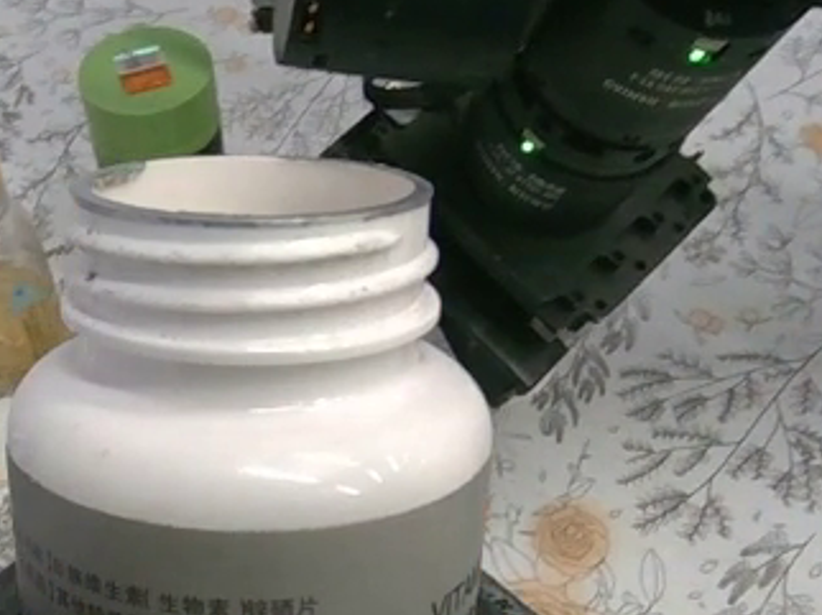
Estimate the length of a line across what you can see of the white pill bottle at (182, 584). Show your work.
Physical size ≈ 4.4 cm
Opposite edges: (21, 584), (476, 584)
Apparent size = 476 - 21 = 455 px
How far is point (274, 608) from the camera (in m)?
0.095
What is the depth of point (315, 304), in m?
0.091
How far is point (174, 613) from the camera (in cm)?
9.6
